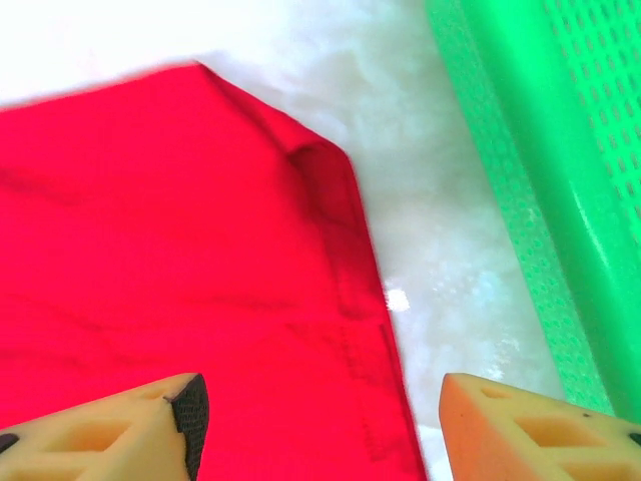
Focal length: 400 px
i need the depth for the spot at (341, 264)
Estimated at 7.0 inches.
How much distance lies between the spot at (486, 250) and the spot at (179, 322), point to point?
approx 5.6 inches
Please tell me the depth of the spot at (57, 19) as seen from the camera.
Its depth is about 7.1 inches.
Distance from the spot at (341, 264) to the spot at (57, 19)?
I get 6.8 inches.
